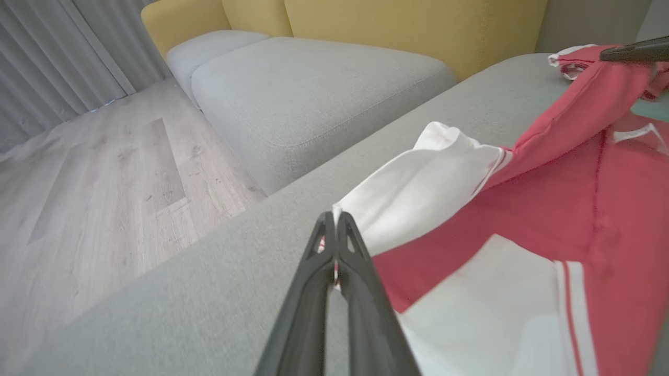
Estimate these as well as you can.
How much more remote from the camera is point 440,30 than point 394,185? Measure in cm. Return JSON.

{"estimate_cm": 54.6}

Estimate how far from the lens point 50,110 is. Measure in cm. Return JSON.

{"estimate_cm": 237.0}

In terms of depth, which comes first from the camera: point 255,54 or point 479,289? Return JSON.

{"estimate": "point 479,289"}

How much larger is the depth of point 68,198 than that of point 495,303? Measure in cm. Return JSON.

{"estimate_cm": 108.6}

How far is point 50,110 from point 255,54? Measure in cm. Return JSON.

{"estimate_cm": 283.2}

Say how far point 479,289 is from point 440,30. Measure in cm. Return JSON.

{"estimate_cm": 74.3}

